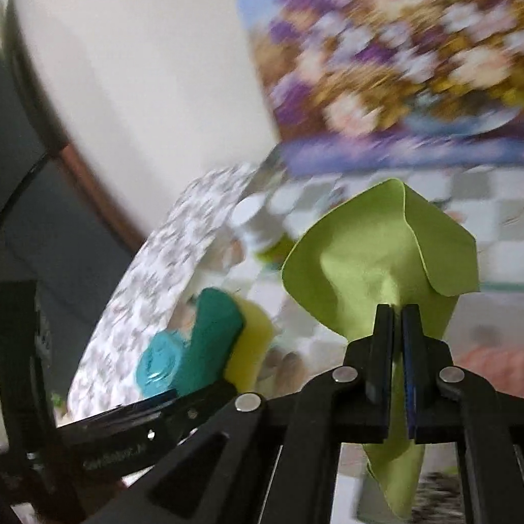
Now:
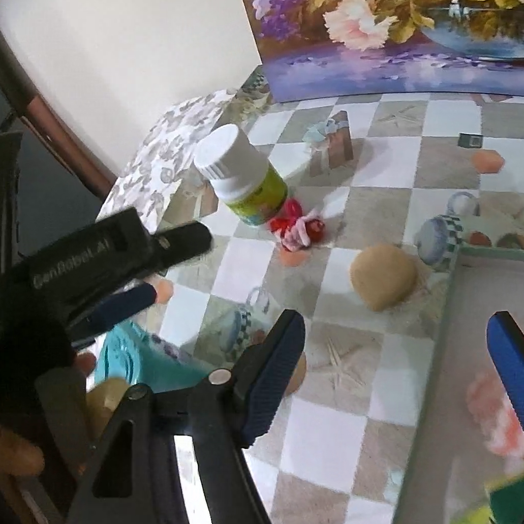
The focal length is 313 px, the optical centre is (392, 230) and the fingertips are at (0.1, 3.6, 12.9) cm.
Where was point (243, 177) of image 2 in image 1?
[265, 234]
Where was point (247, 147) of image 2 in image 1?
[269, 212]
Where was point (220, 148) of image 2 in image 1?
[248, 213]
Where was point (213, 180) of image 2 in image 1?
[243, 237]
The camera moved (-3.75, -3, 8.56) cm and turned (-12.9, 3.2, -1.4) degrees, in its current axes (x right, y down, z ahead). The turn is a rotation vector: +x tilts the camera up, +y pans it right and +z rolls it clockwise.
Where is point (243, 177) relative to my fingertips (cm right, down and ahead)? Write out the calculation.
Same point in image 1: (265, 234)
Lens distortion: too large to triangulate
Depth by eye ≈ 23.7 cm
Right of the camera ≈ -12.5 cm
Down from the camera ≈ -4.5 cm
From the fingertips = (right, down, depth) - fingertips = (-12.5, -4.5, 23.7) - (0.1, 3.6, 12.9) = (-12.6, -8.1, 10.8) cm
Would closing now pinch that exact spot? no
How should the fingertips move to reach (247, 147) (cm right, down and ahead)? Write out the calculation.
Same point in image 1: (269, 212)
Lens distortion: too large to triangulate
Depth by eye ≈ 23.4 cm
Right of the camera ≈ -12.1 cm
Down from the camera ≈ -7.0 cm
From the fingertips = (right, down, depth) - fingertips = (-12.1, -7.0, 23.4) - (0.1, 3.6, 12.9) = (-12.2, -10.6, 10.5) cm
Would closing now pinch that exact spot? no
